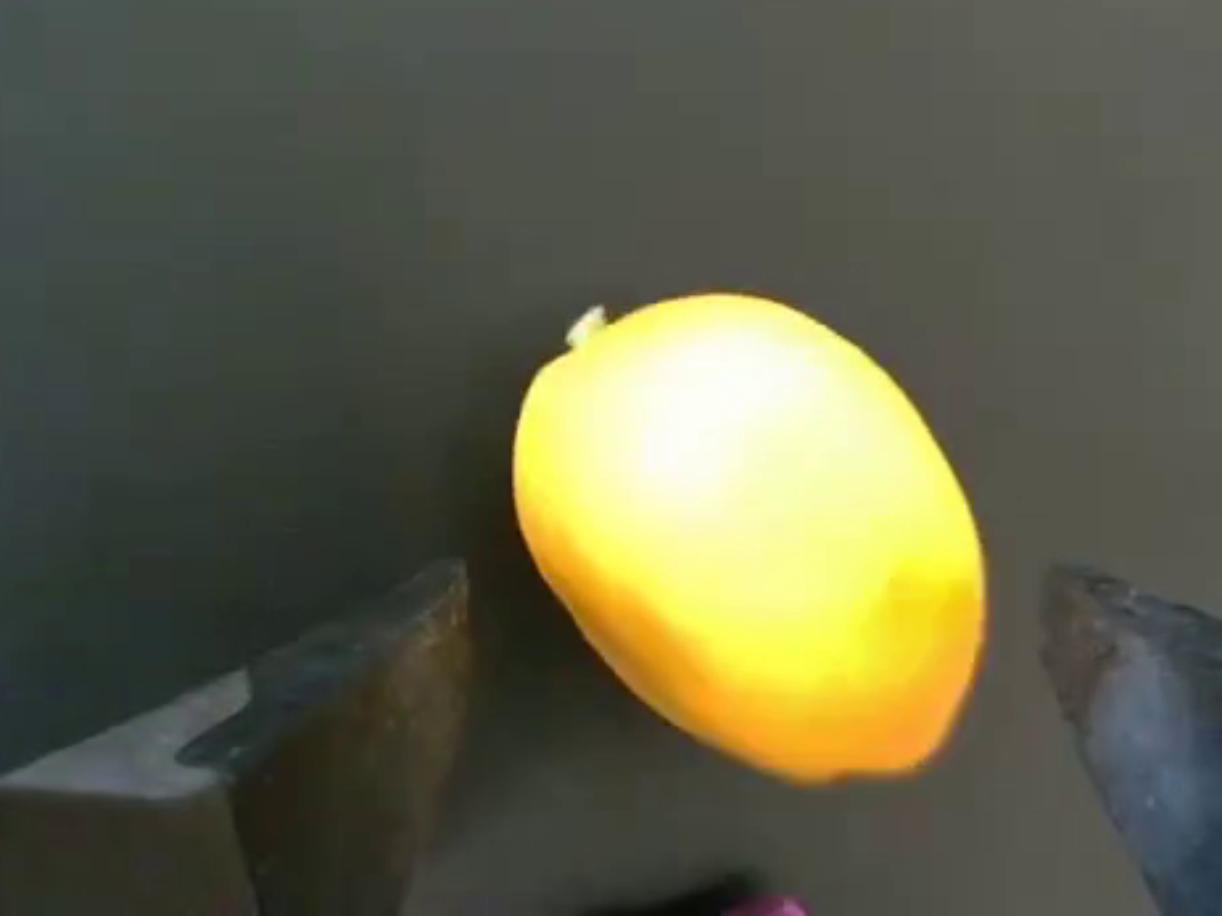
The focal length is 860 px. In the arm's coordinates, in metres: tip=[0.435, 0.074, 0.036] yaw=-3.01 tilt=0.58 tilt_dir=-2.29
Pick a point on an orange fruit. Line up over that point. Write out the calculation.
Orange fruit: pixel (748, 531)
Where the gripper would land: (764, 599)
Gap right in the picture ≈ -0.007 m
Gap up in the picture ≈ 0.009 m
Picture right, in the arm's axes = (cos(yaw), sin(yaw)) = (cos(-3.01), sin(-3.01)) = (-0.991, -0.131)
Picture up, in the arm's axes = (-sin(yaw), cos(yaw)) = (0.131, -0.991)
Move = gap right * picture right + gap up * picture up = -0.007 * (-0.991, -0.131) + 0.009 * (0.131, -0.991) = (0.008, -0.008) m
New position = tip + move = (0.435, 0.074) + (0.008, -0.008) = (0.443, 0.066) m
Distance to move = sqrt(0.008^2 + (-0.008)^2) = 0.011 m
Lined up before moving (within 0.02 m)? 0.011 < 0.02, so yes
